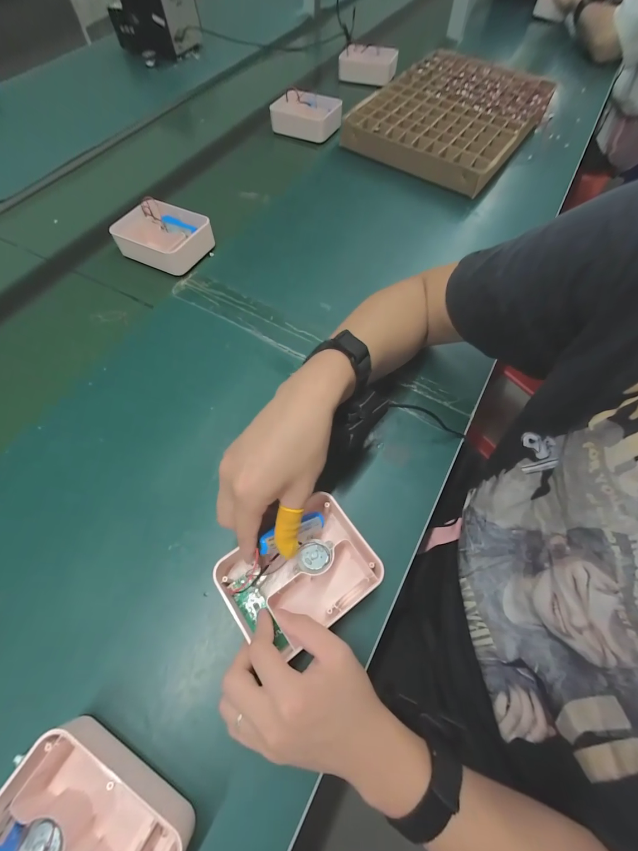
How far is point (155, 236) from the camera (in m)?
0.542
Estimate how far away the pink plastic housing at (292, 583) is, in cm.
33.4
